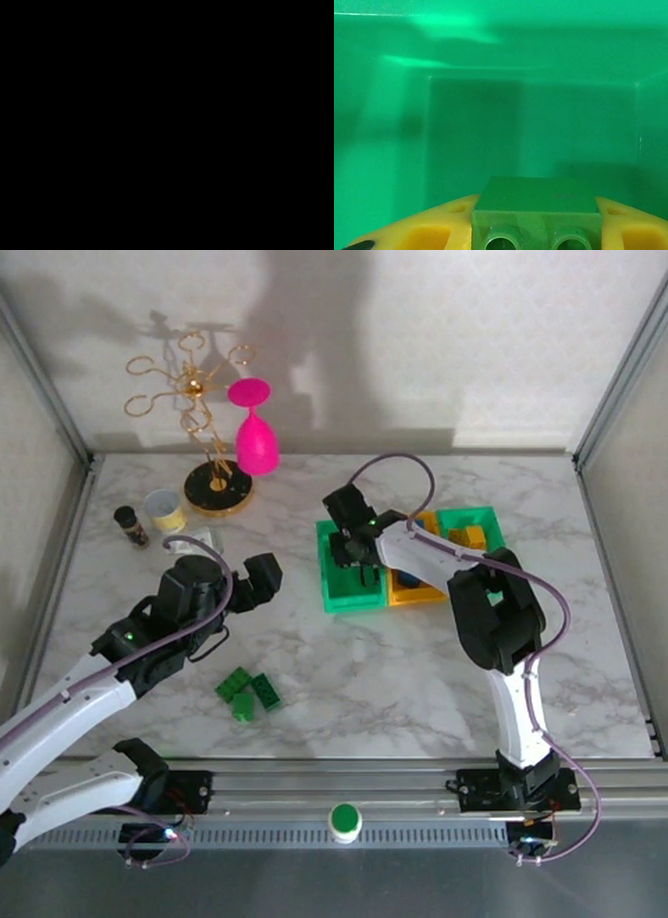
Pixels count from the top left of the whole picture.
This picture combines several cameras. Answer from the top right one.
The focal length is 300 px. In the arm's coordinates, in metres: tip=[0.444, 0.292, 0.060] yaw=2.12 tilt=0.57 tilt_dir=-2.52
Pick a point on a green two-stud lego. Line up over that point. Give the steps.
Green two-stud lego: pixel (536, 228)
Where the gripper would land: (535, 213)
Offset right in the picture ≈ 0.001 m
Offset up in the picture ≈ 0.002 m
Picture right, in the arm's axes = (cos(yaw), sin(yaw)) = (cos(2.12), sin(2.12)) = (-0.522, 0.853)
Picture up, in the arm's axes = (-sin(yaw), cos(yaw)) = (-0.853, -0.522)
Move = offset right × picture right + offset up × picture up = 0.001 × (-0.522, 0.853) + 0.002 × (-0.853, -0.522) = (-0.002, 0.000) m
Goal = tip + move = (0.444, 0.292) + (-0.002, 0.000) = (0.442, 0.292) m
Distance to move = √((-0.002)² + 0.000²) = 0.002 m
Already lined up (within 0.02 m)? 0.002 < 0.02, so yes
